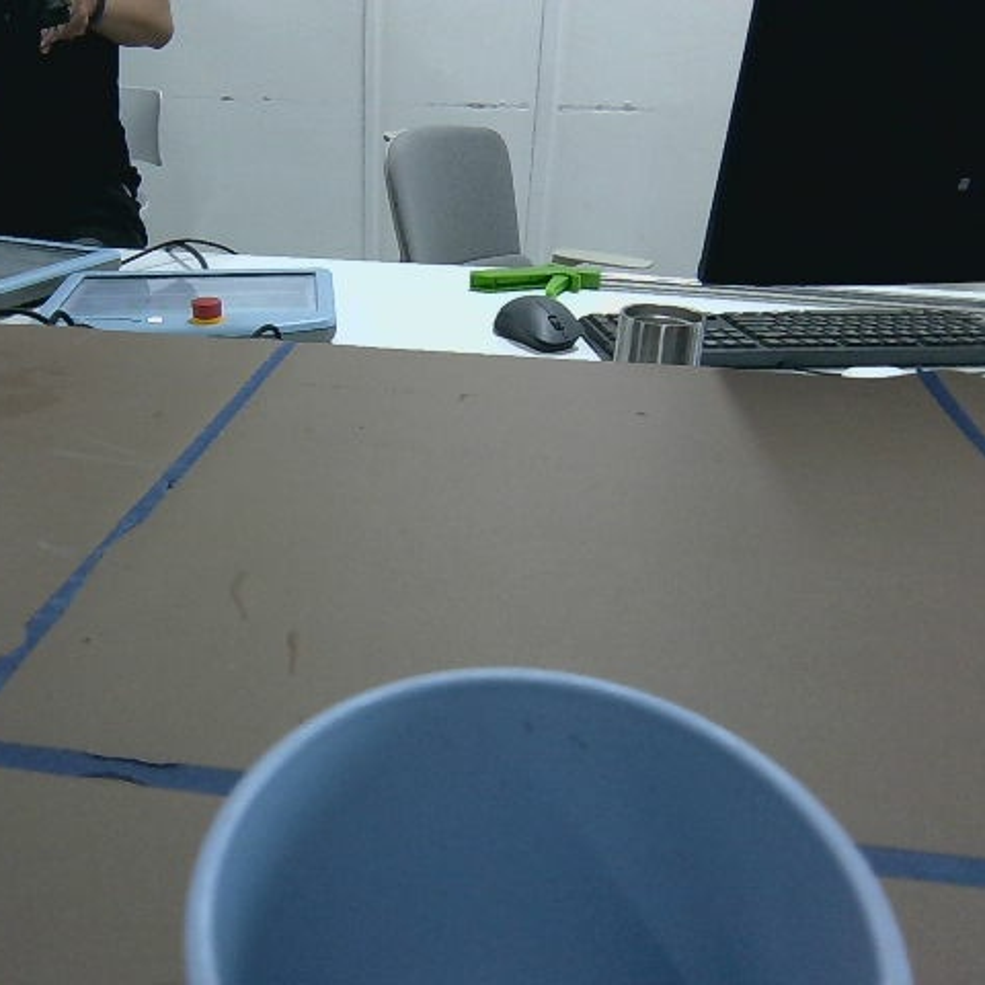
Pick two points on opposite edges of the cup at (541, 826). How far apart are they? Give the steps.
Actual span ≈ 8.1 cm
Endpoints: (214, 826), (838, 826)
Span in the image = 838 - 214 = 624 px
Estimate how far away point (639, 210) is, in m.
2.422
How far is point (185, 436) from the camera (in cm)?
49.2
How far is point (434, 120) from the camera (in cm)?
239.6
